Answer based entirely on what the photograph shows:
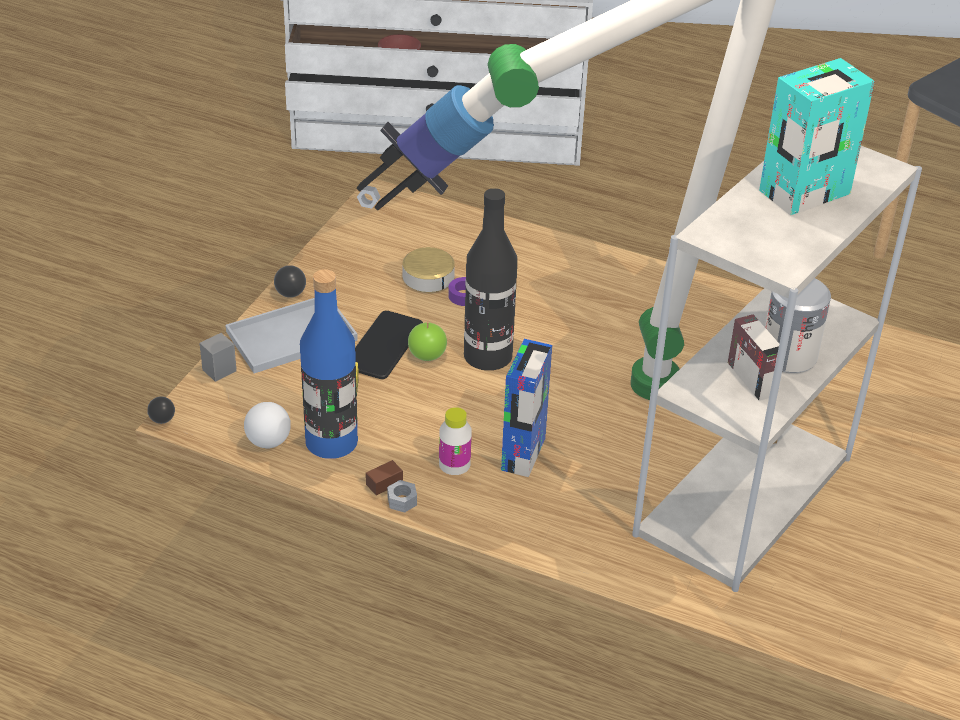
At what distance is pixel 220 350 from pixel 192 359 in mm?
1126

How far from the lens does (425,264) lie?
102.35 inches

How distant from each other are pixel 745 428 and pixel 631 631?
3.421 feet

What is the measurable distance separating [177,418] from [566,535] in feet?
1.987

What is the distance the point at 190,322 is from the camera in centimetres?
358.8

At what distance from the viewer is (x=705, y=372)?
81.42 inches

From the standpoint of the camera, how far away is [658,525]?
7.209ft

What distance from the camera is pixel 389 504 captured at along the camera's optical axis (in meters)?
2.227

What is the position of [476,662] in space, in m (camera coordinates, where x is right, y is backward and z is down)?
(-0.006, -2.880, 0.544)

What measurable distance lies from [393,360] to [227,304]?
1.270 metres

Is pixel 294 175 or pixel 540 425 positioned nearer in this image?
pixel 540 425

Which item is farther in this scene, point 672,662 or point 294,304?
point 672,662

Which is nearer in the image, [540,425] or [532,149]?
[540,425]

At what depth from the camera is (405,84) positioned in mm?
4022

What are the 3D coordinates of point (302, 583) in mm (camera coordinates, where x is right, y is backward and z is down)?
(-334, -3011, 420)

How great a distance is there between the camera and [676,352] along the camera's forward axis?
236.0 cm

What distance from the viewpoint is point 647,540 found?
2.193 m
